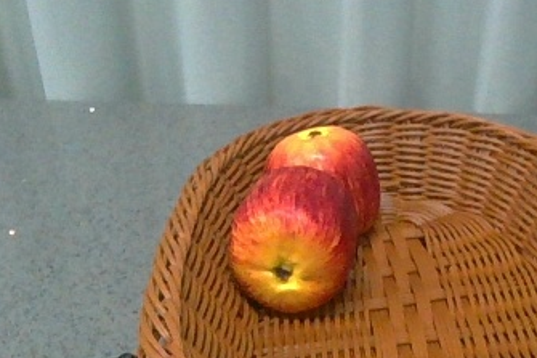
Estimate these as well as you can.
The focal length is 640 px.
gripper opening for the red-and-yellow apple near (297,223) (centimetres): 6.2
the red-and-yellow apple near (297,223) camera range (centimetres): 30.4
